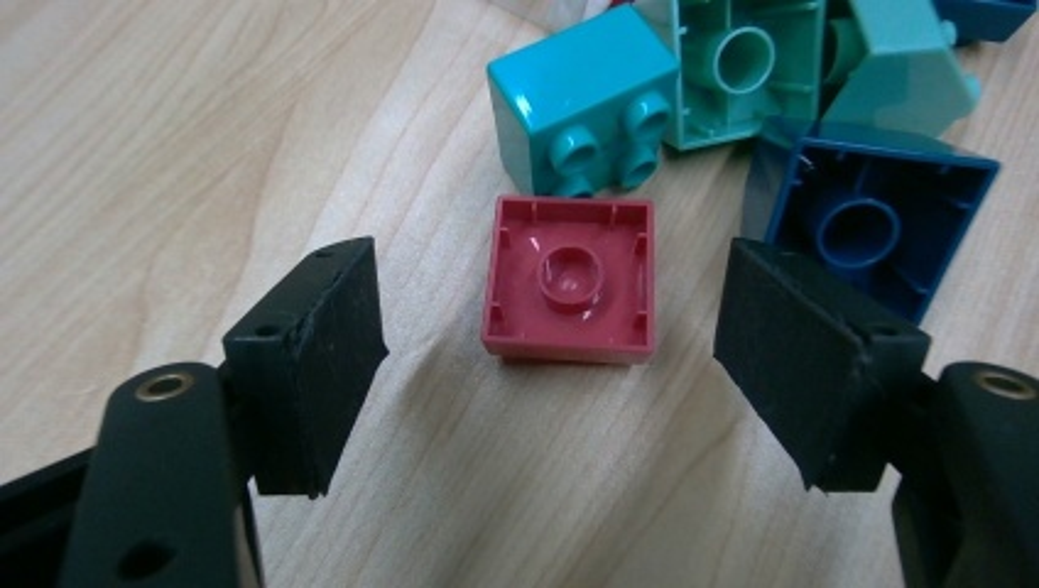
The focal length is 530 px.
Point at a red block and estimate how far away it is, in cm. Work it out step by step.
Pixel: (567, 302)
Edge pixels: (491, 276), (652, 283)
Apparent span = √((652 − 491)² + (283 − 276)²) = 161 px
Real span ≈ 3.1 cm
Depth = focal length × real span ÷ apparent span = 530 × 3.1 ÷ 161 = 10.2 cm
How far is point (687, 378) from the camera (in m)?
0.109
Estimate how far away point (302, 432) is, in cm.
6.8
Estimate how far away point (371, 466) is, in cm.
10.7
